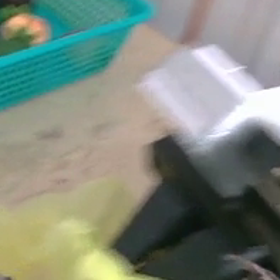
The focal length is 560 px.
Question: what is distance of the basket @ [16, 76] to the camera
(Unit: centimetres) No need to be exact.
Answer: 61 cm from the camera.

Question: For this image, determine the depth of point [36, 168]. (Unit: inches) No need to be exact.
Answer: 24 in from the camera.

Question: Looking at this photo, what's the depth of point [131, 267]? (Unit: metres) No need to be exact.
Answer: It's 0.21 m away.

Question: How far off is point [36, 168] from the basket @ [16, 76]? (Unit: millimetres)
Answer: Best guess: 106 mm.

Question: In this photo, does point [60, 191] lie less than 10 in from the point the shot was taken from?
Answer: nope

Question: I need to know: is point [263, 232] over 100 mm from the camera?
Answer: yep

